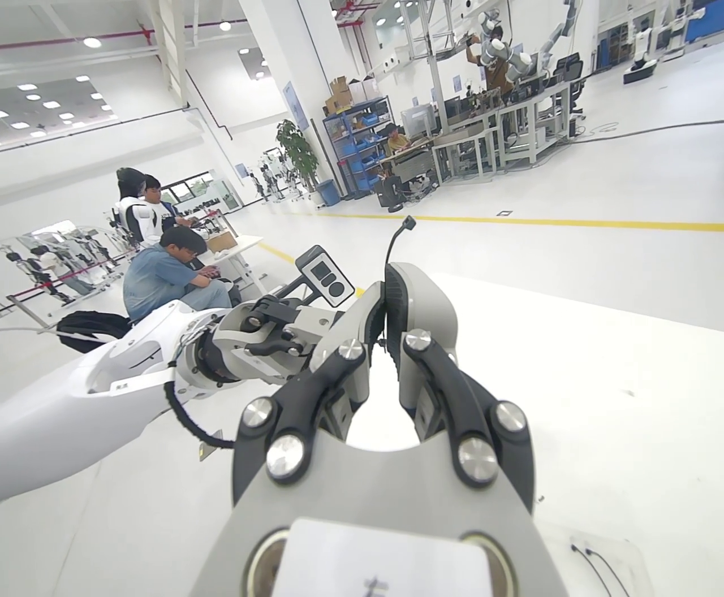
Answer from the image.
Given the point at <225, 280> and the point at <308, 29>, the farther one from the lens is the point at <308, 29>.
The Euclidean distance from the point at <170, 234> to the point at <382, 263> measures six feet.
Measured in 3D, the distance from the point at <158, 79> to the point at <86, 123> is five feet.
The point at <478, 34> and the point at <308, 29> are nine feet apart.
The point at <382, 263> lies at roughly eight feet from the camera.
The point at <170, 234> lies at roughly six feet from the camera.
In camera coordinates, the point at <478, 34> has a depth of eleven feet.
